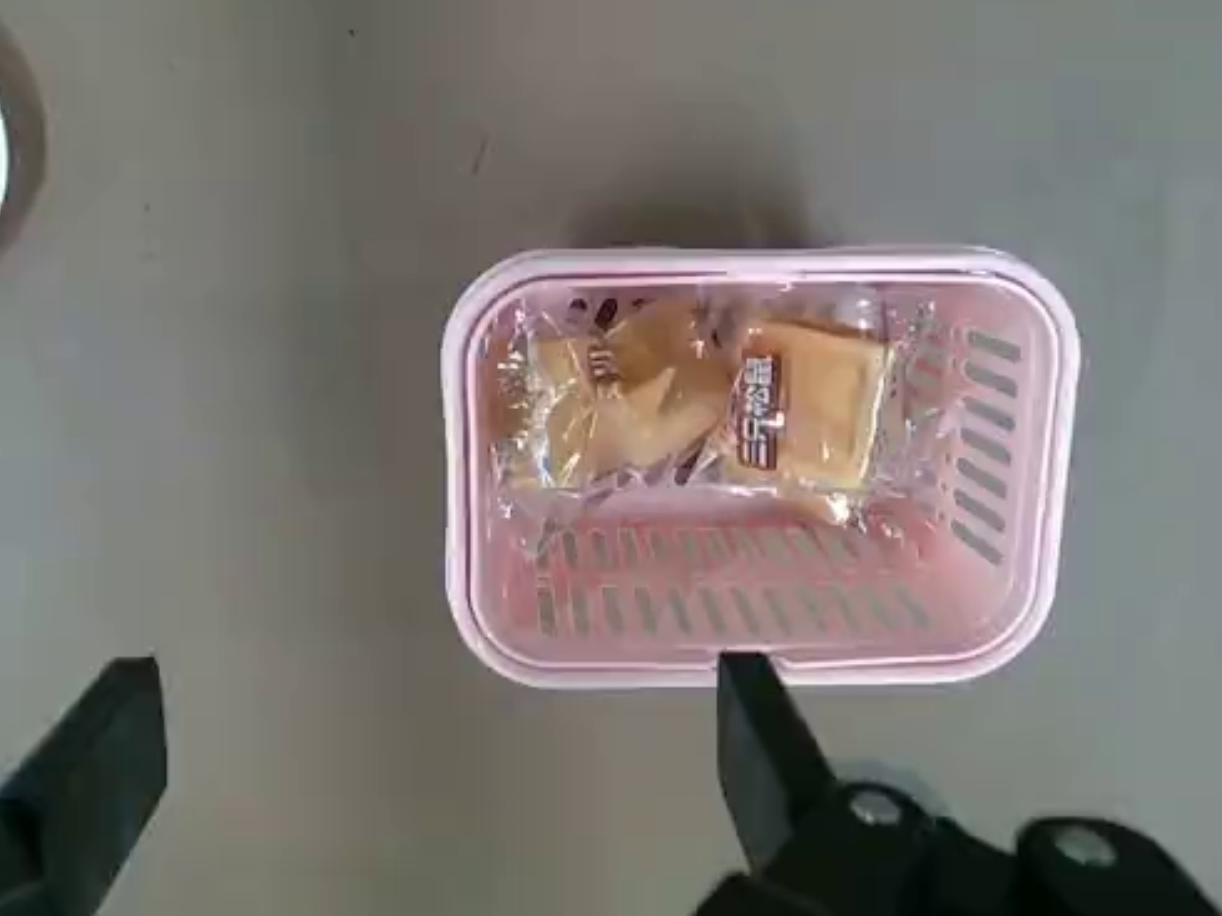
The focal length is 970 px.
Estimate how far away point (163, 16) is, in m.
0.536
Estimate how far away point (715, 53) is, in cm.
53.8
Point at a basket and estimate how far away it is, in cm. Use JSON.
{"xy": [750, 608], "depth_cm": 48.7}
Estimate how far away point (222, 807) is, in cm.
62.2
